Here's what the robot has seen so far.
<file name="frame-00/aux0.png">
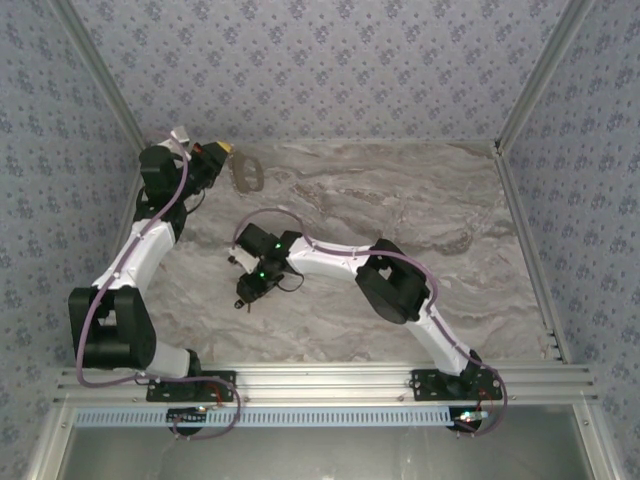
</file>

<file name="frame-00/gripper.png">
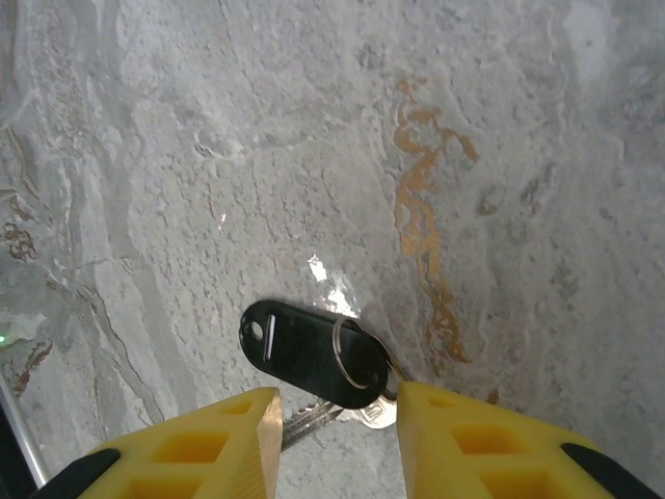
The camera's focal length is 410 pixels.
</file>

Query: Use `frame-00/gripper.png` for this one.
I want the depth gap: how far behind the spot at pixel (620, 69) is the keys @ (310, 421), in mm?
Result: 38
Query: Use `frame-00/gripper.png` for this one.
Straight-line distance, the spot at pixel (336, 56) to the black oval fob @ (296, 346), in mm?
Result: 80
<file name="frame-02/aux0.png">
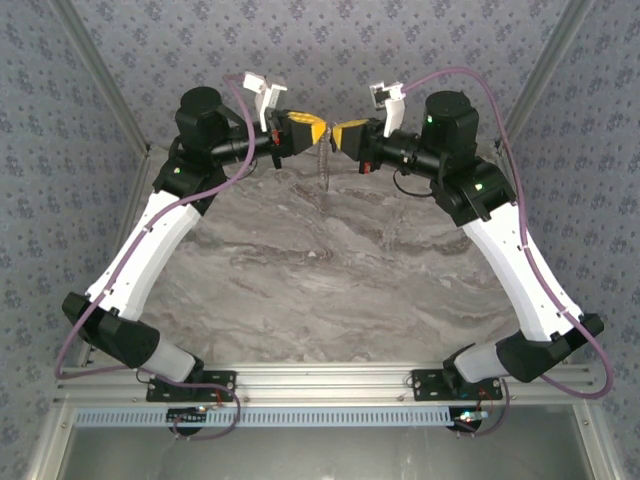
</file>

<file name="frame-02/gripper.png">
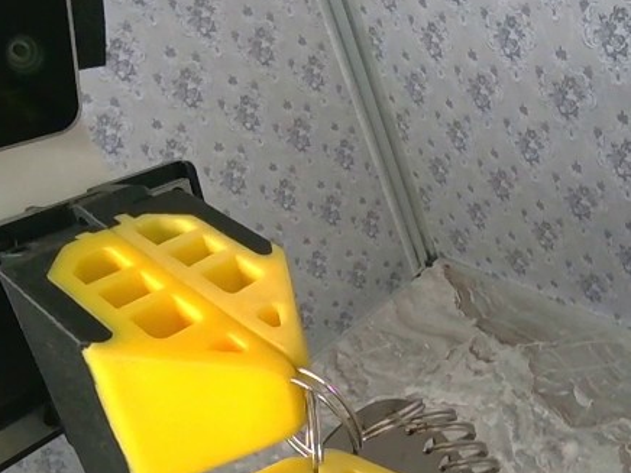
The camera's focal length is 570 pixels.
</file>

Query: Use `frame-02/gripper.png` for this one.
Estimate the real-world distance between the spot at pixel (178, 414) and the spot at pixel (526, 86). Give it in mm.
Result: 618
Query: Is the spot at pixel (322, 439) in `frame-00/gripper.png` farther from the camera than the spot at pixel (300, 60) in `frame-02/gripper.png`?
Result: no
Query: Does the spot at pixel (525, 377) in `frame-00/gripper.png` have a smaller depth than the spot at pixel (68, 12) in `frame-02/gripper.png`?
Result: yes
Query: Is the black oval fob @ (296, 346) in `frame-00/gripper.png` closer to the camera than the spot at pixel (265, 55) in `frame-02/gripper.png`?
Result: yes
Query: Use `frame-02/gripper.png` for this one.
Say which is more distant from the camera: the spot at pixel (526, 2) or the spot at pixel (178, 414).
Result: spot at pixel (526, 2)
